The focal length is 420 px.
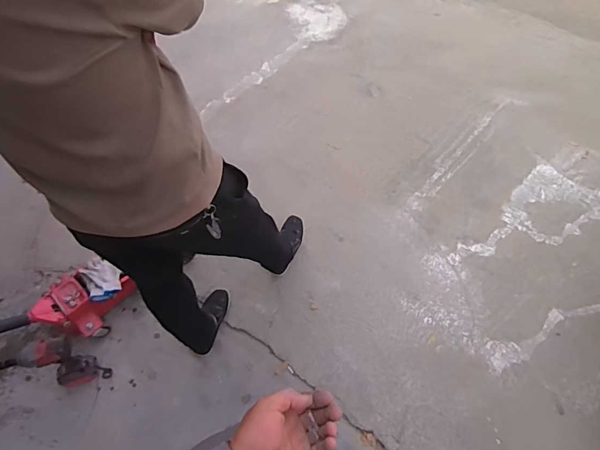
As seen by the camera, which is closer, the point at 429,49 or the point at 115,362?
the point at 115,362

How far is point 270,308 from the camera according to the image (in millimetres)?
1725

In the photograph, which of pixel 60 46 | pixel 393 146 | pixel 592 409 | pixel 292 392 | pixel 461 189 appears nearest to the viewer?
pixel 292 392

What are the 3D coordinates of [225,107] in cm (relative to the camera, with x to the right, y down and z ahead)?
(-43.9, -69.8, 253.3)

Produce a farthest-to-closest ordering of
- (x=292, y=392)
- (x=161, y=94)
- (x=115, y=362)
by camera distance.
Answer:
1. (x=115, y=362)
2. (x=161, y=94)
3. (x=292, y=392)

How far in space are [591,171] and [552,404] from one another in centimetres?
116.8

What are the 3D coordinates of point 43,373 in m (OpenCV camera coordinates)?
(-0.973, 0.566, 1.671)

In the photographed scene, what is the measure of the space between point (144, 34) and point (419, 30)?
2.327 metres

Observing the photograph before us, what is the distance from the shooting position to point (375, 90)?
2420mm

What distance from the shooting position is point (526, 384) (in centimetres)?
143.7

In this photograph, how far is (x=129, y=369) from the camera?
162.9cm

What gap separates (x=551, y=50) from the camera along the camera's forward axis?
233.5 centimetres

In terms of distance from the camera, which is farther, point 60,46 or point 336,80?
point 336,80

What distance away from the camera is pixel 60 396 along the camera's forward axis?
63.62 inches

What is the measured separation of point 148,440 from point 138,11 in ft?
4.743

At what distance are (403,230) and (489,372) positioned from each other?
2.198 ft

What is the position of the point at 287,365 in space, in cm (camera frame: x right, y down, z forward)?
(-4.6, 52.8, 160.1)

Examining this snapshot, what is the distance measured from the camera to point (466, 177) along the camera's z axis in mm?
1997

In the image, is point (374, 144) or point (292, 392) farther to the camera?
point (374, 144)

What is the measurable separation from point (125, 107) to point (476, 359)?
1407 mm

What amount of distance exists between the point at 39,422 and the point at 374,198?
1.581 meters

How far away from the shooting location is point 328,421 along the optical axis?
0.482m

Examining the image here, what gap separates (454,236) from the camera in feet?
5.920
